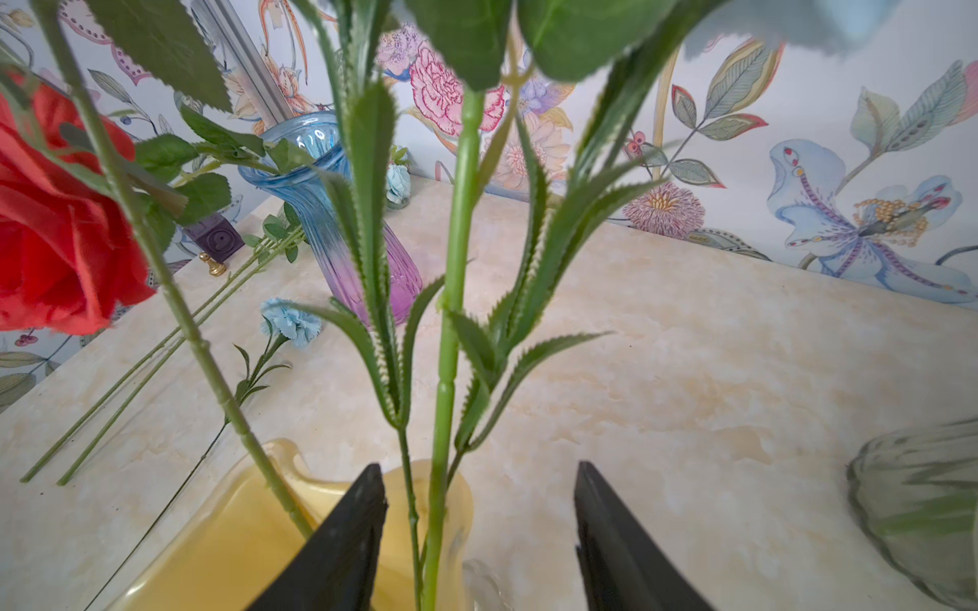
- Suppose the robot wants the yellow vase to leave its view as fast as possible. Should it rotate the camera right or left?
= right
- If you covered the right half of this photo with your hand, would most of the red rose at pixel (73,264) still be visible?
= yes
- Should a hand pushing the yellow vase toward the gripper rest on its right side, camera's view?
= no
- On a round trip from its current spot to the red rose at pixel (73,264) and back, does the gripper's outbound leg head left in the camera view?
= yes
